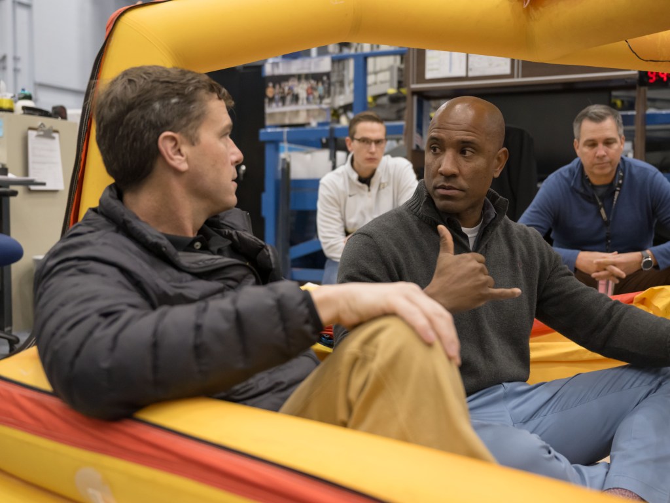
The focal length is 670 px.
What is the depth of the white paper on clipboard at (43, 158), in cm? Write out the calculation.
Edges: (40, 126), (47, 190)
Physical size ≈ 40.5 cm
Apparent size = √((47 − 40)² + (190 − 126)²) = 64 px
Depth = focal length × physical size ÷ apparent size = 670 × 40.5 ÷ 64 = 424.0 cm
